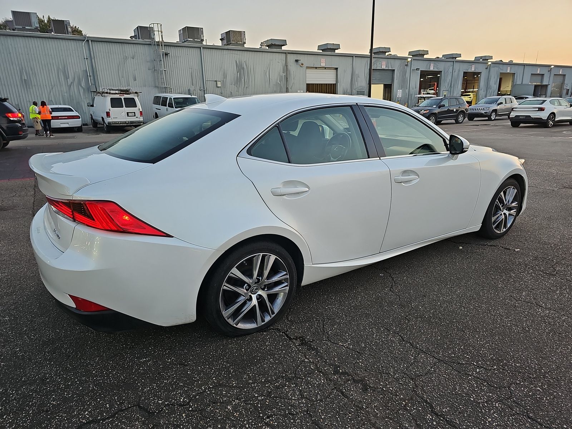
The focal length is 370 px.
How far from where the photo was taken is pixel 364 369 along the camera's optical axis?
2338mm

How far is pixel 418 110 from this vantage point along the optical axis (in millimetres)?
23766

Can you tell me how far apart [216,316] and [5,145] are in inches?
538

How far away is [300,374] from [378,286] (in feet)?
4.44

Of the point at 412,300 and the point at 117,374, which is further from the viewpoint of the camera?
the point at 412,300

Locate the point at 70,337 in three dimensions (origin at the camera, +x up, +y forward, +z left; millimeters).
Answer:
(-864, 2629, 1508)

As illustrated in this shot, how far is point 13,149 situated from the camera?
12.8 m

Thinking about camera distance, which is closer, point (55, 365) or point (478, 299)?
point (55, 365)

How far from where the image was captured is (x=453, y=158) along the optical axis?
3580mm

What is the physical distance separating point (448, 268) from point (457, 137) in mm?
1290

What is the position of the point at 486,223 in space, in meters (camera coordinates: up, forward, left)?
(-0.11, 4.23, -2.26)

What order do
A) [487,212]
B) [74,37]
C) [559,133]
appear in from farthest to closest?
[74,37] > [559,133] > [487,212]

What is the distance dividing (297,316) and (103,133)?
19.8 metres

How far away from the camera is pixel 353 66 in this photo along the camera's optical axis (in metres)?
34.6

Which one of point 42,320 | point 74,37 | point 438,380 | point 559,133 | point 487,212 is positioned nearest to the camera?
point 438,380

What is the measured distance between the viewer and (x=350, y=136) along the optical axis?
311 cm

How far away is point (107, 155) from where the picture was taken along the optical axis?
2.71 metres

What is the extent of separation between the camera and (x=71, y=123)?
2030cm

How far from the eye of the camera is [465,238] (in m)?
4.48

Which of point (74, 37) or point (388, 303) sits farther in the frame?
point (74, 37)

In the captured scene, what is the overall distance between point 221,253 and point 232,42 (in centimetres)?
3117

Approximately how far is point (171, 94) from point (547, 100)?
20.9 meters

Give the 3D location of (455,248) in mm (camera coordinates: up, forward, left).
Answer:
(-379, 4207, -1907)
